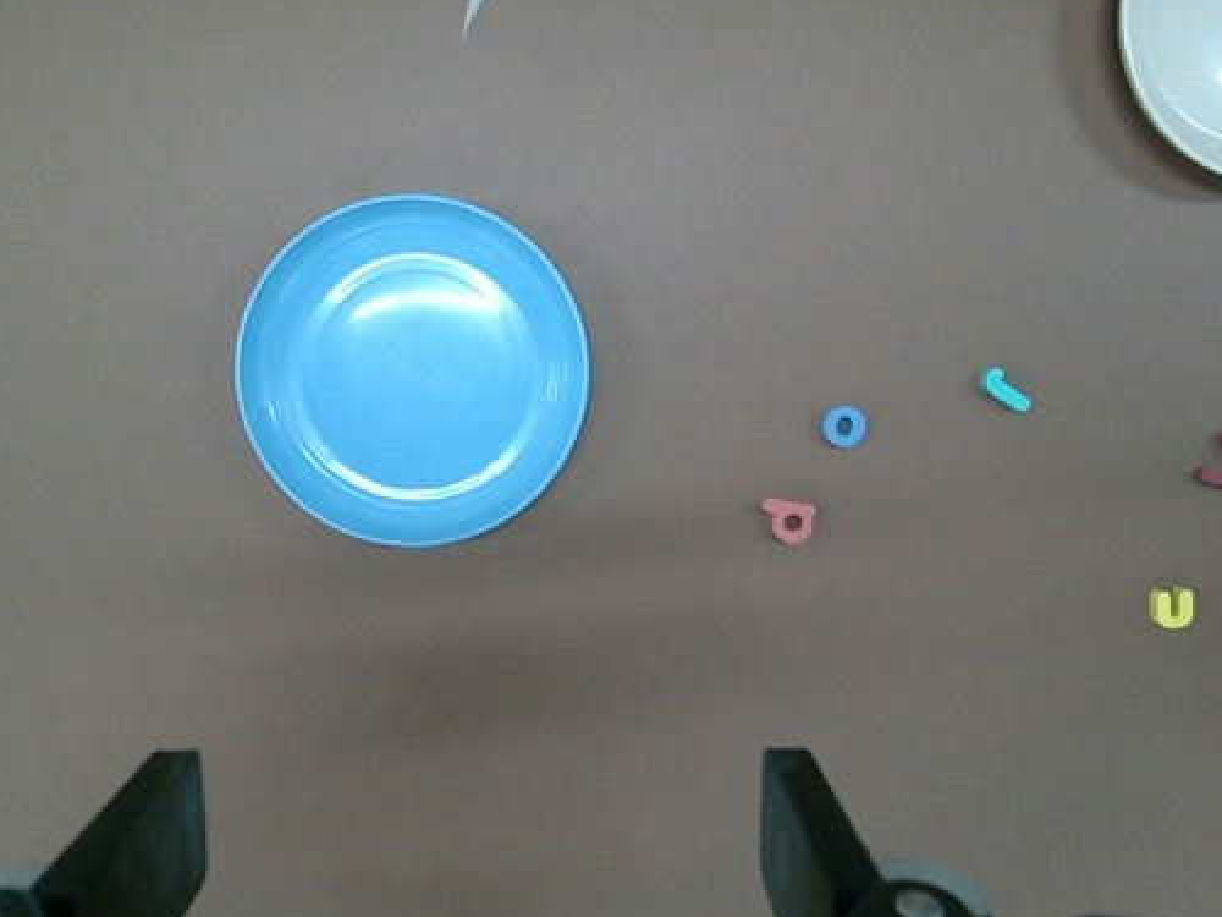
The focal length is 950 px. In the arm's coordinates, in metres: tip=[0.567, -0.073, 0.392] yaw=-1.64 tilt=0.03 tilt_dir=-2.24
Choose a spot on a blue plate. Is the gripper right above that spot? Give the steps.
Blue plate: at (409, 363)
Where the gripper would land: (509, 447)
Gap right in the image ≈ -0.057 m
Gap up in the image ≈ 0.049 m
Image right, in the arm's axes = (cos(yaw), sin(yaw)) = (cos(-1.64), sin(-1.64)) = (-0.069, -0.998)
Image up, in the arm's axes = (-sin(yaw), cos(yaw)) = (0.998, -0.069)
Move = gap right × image right + gap up × image up = -0.057 × (-0.069, -0.998) + 0.049 × (0.998, -0.069) = (0.053, 0.054) m
Goal = tip + move = (0.567, -0.073) + (0.053, 0.054) = (0.620, -0.019) m
Length of the move = √(0.053² + 0.054²) = 0.076 m
Lined up (within 0.02 m)? 0.076 ≥ 0.02, so no
